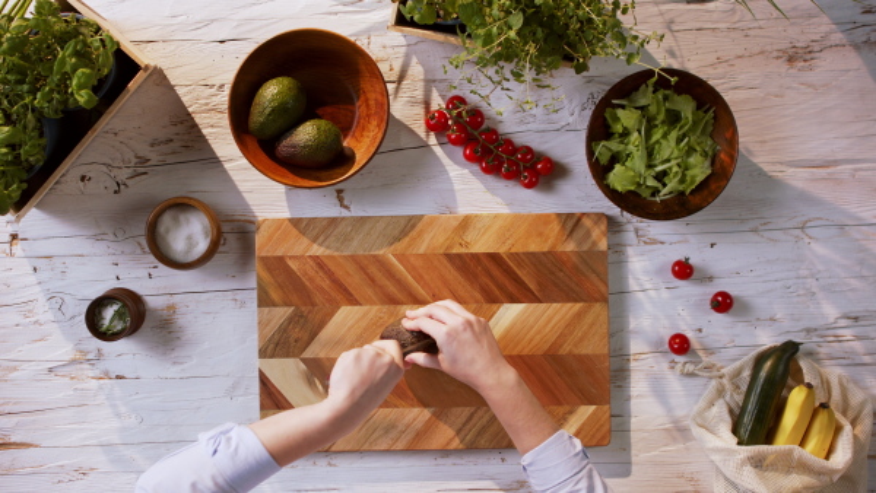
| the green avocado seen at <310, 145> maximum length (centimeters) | 8.9 |
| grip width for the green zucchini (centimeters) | 4.4 |
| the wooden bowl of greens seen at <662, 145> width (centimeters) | 19.8 |
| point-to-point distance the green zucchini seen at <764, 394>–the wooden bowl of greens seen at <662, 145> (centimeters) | 35.7 |
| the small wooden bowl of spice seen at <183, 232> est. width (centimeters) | 9.7 |
